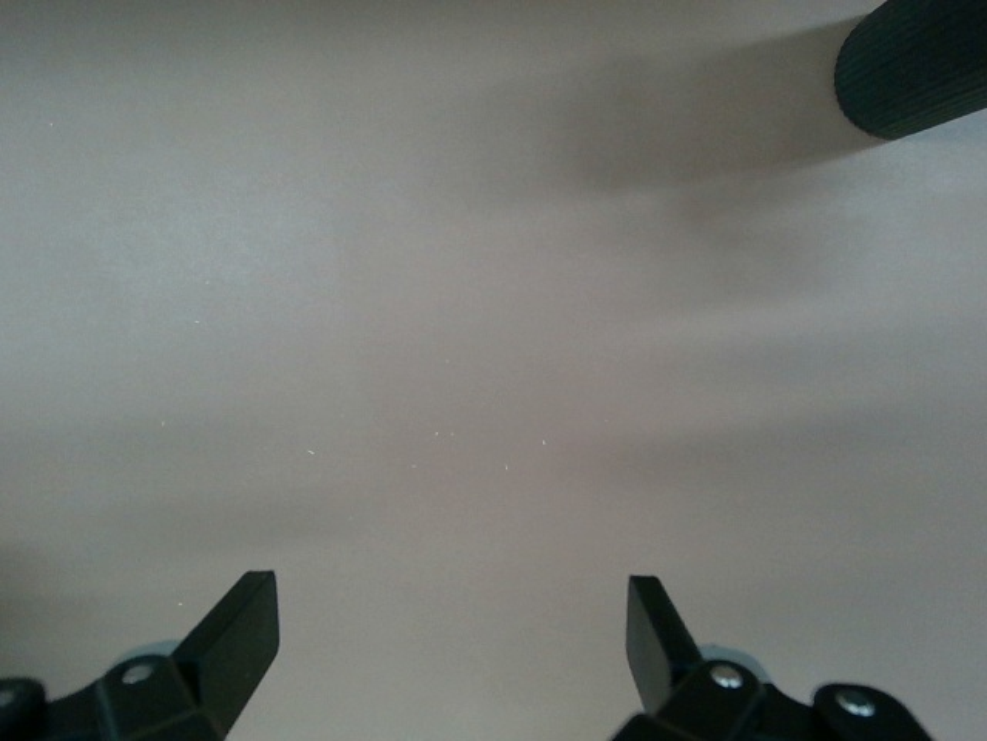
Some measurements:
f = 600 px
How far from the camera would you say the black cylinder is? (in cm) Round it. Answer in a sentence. Seen from the camera, the black cylinder lies at a depth of 36 centimetres.
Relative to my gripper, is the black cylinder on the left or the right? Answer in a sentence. To bring the tool in line with the black cylinder, nudge it right.
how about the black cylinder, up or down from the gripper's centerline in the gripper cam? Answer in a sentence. In the wrist camera frame, the gripper points at the black cylinder by going up.
